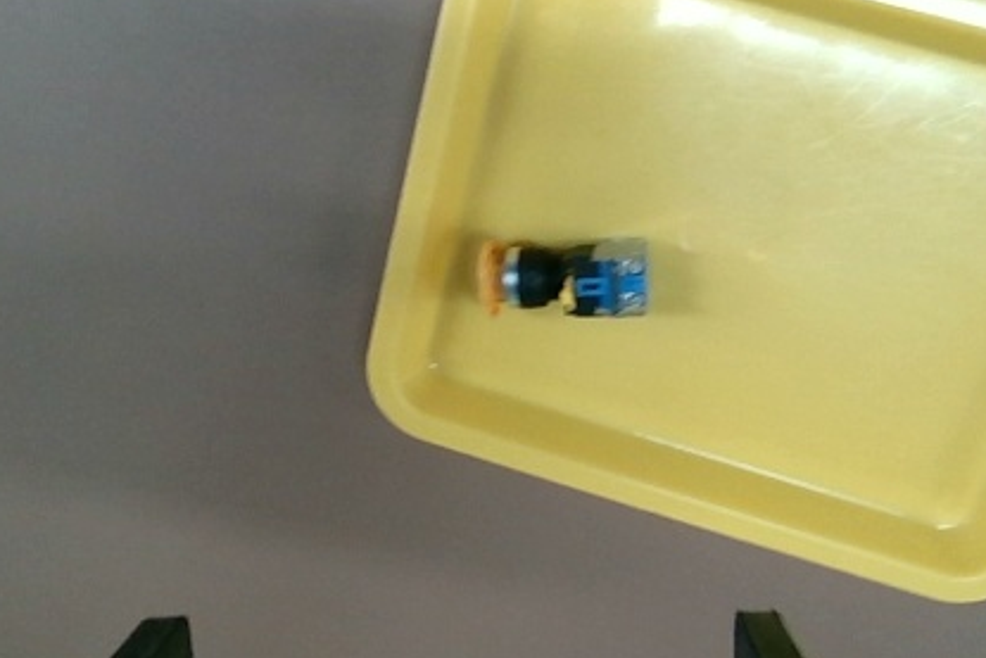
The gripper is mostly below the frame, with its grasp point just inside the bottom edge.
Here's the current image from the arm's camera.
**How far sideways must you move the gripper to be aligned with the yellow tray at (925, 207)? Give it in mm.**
Right by 195 mm.

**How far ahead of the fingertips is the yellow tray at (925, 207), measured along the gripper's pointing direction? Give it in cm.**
Approx. 26.1 cm.

